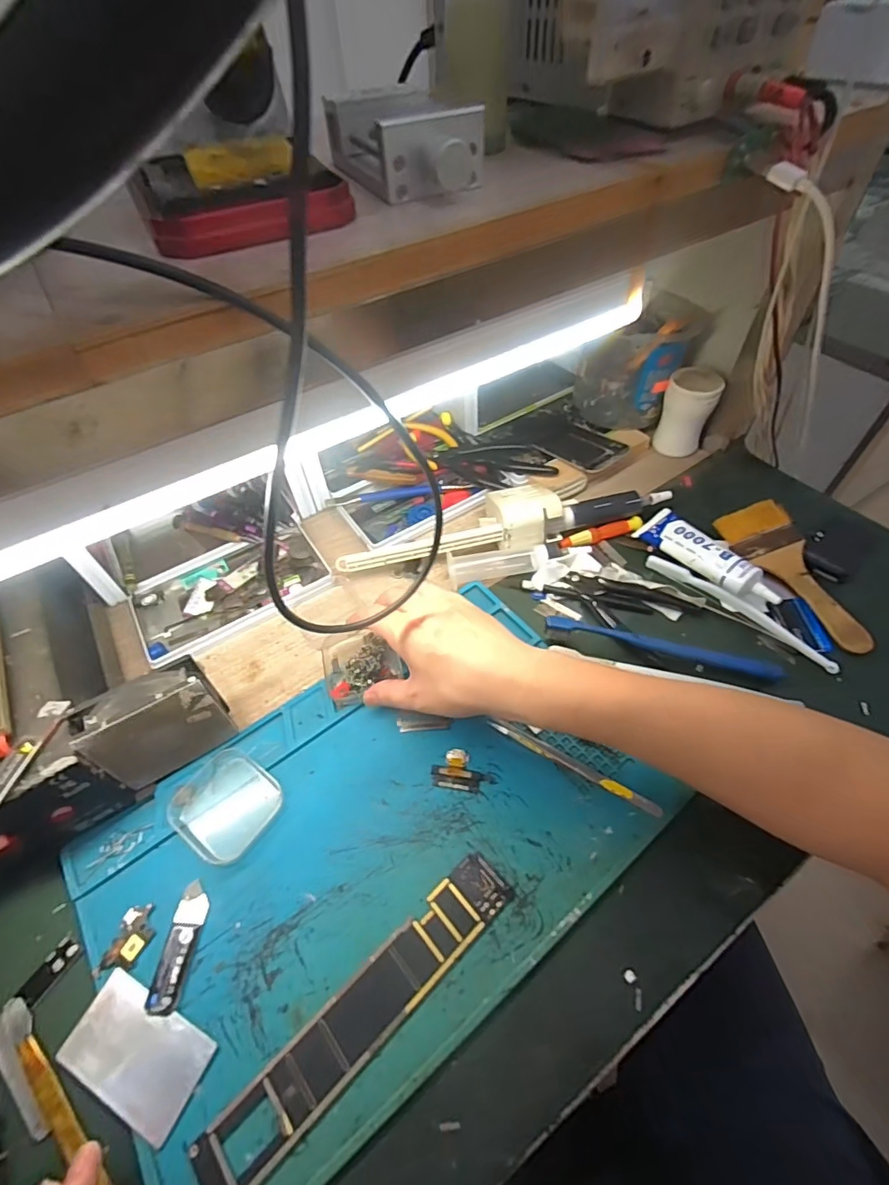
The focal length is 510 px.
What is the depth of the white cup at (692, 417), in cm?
56.4
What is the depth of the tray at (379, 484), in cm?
57.2
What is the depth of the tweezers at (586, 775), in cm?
36.8
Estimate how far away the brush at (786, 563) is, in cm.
45.3
